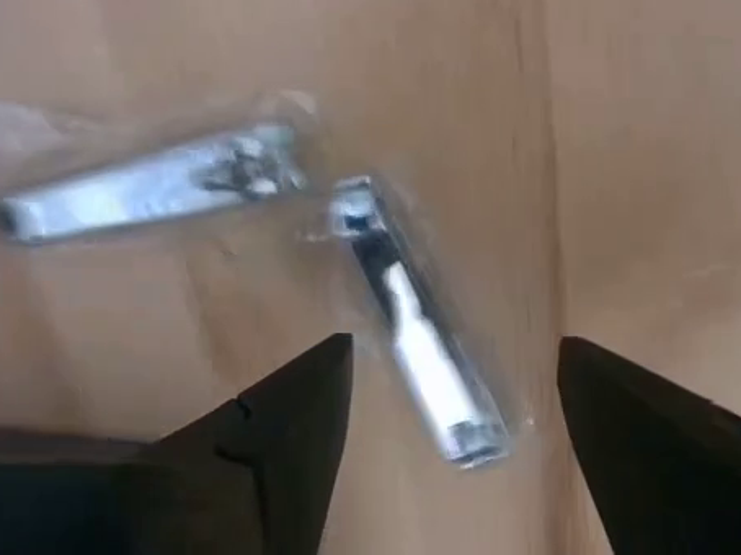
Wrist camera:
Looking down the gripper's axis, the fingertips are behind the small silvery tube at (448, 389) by 2.5 centimetres.
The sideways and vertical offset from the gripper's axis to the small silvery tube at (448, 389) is 0.2 centimetres left and 2.5 centimetres down.
